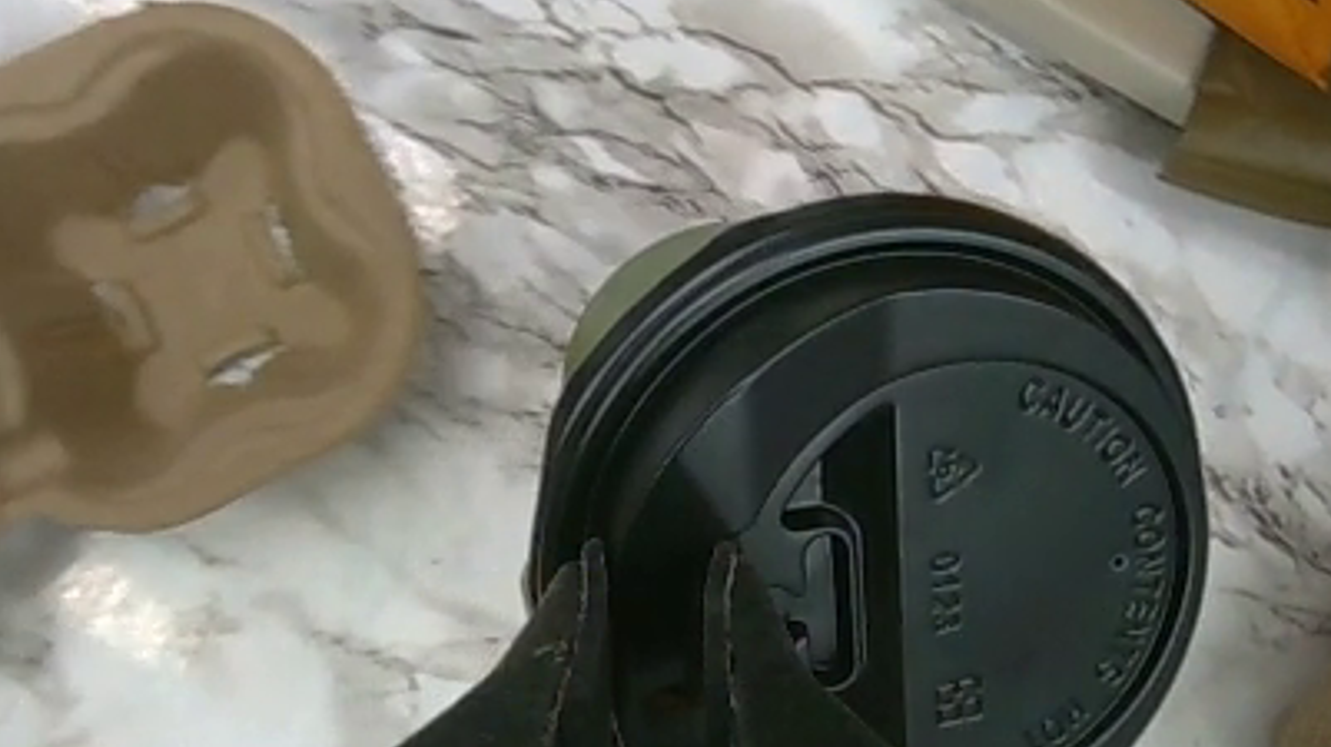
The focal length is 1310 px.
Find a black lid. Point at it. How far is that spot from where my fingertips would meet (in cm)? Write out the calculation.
Where the fingertips would meet: pixel (665, 591), depth ~ 14.9 cm
Black lid: pixel (891, 393), depth ~ 14.5 cm
Ahead = object depth - fingertip depth = 14.5 - 14.9 = -0.4 cm
Right of the fingertips ~ 2.5 cm
Down from the fingertips ~ -2.2 cm
Total distance = sqrt(ahead**2 + right**2 + down**2) = sqrt((-0.4)**2 + 2.5**2 + (-2.2)**2) = 3.4 cm
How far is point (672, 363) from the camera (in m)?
0.148
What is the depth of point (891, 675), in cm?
15.5
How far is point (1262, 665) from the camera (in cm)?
37.5
